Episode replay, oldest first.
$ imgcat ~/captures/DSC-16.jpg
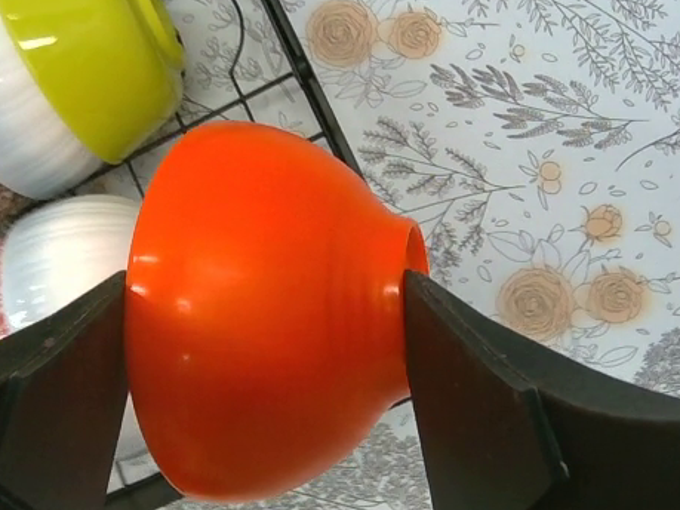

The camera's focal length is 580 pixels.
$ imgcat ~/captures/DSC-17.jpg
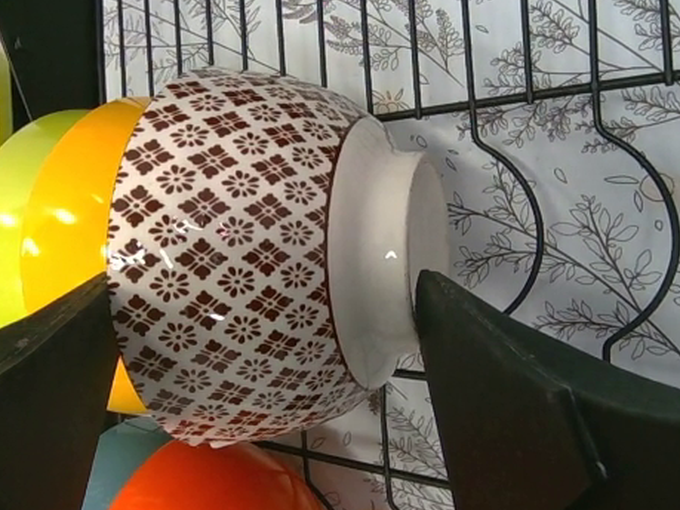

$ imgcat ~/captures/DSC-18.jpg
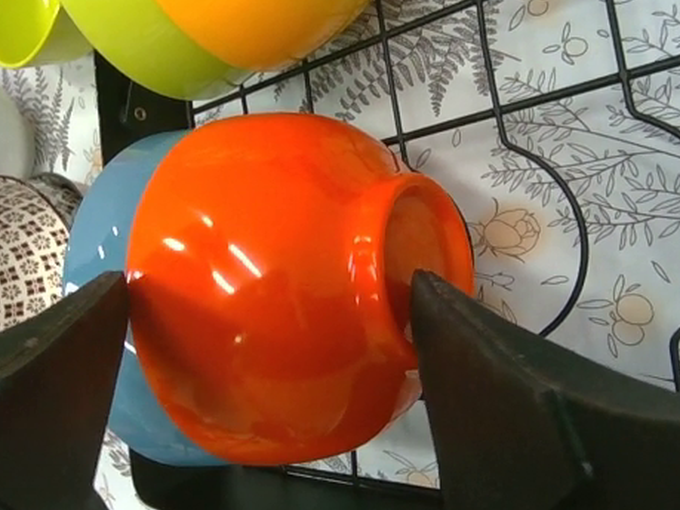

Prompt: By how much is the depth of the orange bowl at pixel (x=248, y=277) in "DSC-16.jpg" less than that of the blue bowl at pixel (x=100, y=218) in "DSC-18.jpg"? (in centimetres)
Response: 2.8 cm

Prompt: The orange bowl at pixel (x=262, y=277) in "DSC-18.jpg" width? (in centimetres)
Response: ~7.7 cm

